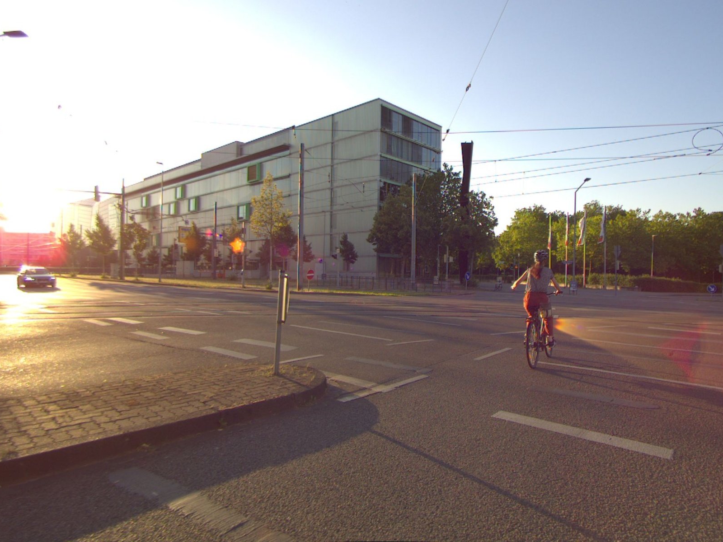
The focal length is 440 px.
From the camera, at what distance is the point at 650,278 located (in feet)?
166

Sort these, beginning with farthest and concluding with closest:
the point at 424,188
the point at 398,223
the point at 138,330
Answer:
the point at 424,188, the point at 398,223, the point at 138,330

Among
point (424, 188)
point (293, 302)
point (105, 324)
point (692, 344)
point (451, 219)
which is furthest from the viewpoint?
point (424, 188)

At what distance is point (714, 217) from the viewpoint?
71.2 metres

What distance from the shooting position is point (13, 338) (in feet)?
27.4

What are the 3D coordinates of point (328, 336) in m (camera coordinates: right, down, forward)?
(-0.59, 1.16, 8.24)

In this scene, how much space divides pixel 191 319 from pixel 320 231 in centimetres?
6450

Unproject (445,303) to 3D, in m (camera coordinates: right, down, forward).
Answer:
(2.76, 1.02, 14.38)

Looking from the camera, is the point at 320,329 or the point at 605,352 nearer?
the point at 605,352

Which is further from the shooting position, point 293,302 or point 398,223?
point 398,223

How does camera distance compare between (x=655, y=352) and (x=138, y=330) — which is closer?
(x=655, y=352)

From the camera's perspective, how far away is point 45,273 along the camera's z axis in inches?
1345

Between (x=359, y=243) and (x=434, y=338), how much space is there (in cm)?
6031

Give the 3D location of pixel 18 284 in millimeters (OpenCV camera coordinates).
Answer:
(-22810, 848, 31167)

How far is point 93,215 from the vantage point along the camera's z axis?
2048 inches

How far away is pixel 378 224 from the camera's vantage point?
52.6 m

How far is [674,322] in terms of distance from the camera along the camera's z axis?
394 inches

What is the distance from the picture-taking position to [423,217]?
53214 millimetres

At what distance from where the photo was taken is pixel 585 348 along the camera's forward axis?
7.14 meters

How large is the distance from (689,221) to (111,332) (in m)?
92.0

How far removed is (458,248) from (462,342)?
5133cm

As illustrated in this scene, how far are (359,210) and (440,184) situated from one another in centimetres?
1296

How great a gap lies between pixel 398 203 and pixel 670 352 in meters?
47.6
